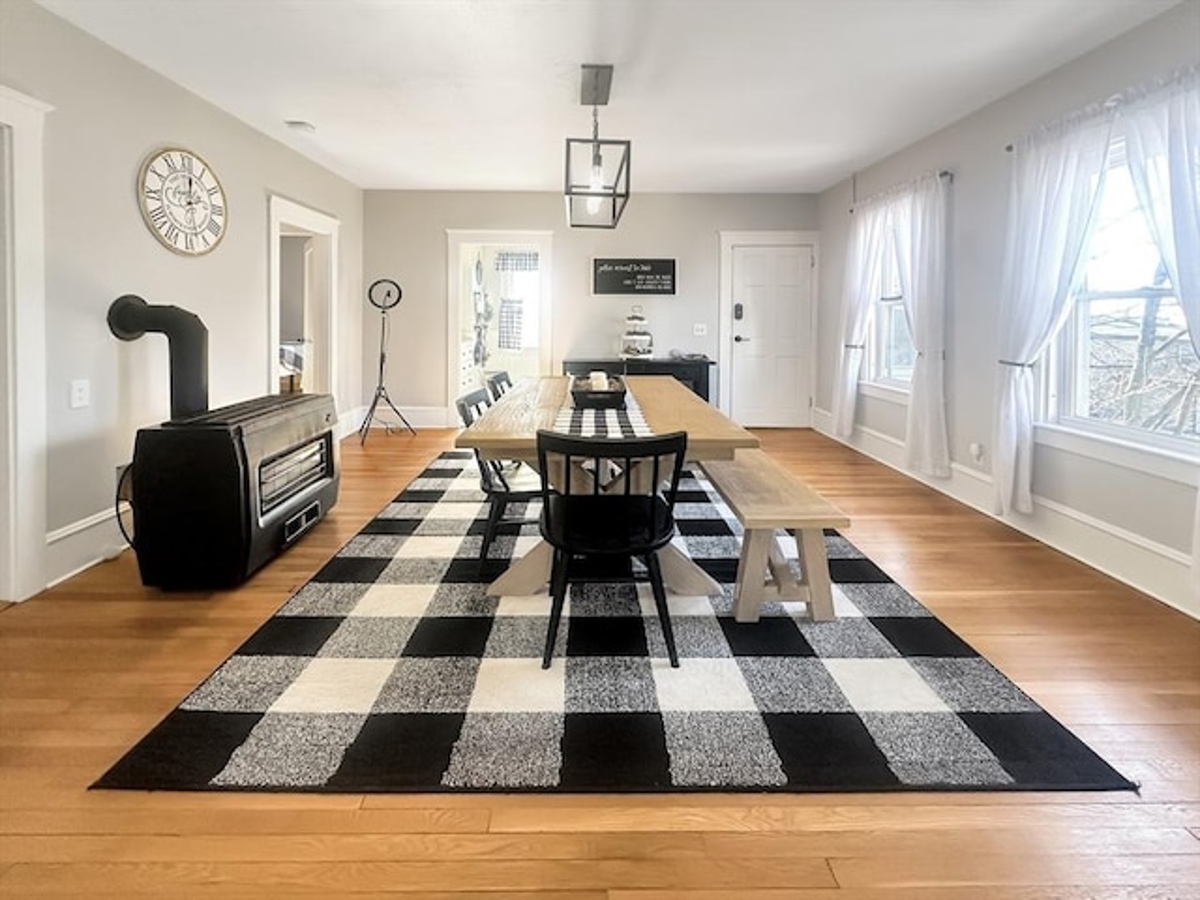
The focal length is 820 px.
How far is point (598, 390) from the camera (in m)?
3.625
